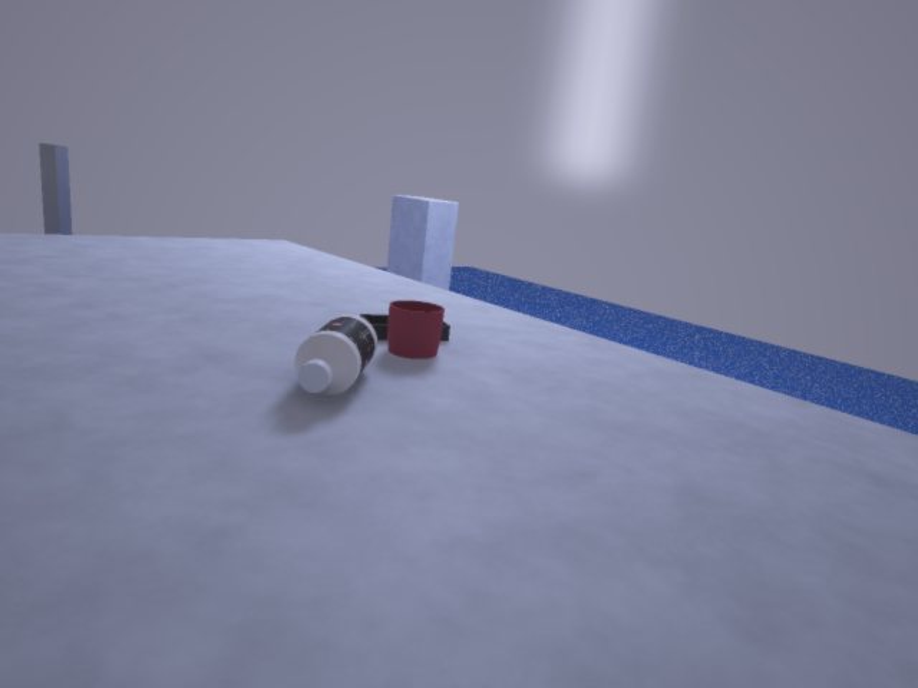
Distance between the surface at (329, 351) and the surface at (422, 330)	0.20 m
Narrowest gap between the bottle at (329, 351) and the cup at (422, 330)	0.07 m
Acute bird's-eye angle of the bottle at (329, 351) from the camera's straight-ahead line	2°
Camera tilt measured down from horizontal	15°
